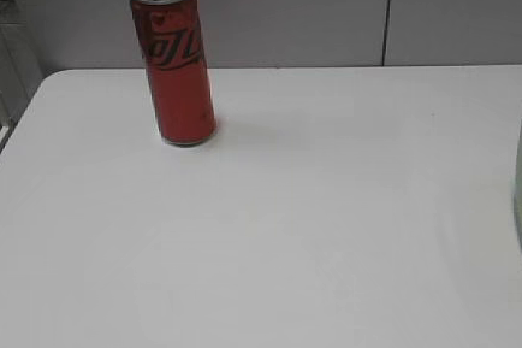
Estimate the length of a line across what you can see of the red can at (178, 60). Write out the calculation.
True size ≈ 5.4 cm
Edge pixels: (145, 66), (204, 57)
Apparent size = √((204 - 145)² + (66 - 57)²) = 60 px
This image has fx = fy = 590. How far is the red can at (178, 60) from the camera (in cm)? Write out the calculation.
Distance = focal length · true size / apparent size = 590 · 5.4 / 60 = 53.1 cm
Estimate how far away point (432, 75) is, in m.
0.701
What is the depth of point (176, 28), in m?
0.521
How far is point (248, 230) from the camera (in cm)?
51.8
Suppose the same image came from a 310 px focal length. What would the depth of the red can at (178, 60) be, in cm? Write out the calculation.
Distance = focal length · true size / apparent size = 310 · 5.4 / 60 = 27.9 cm
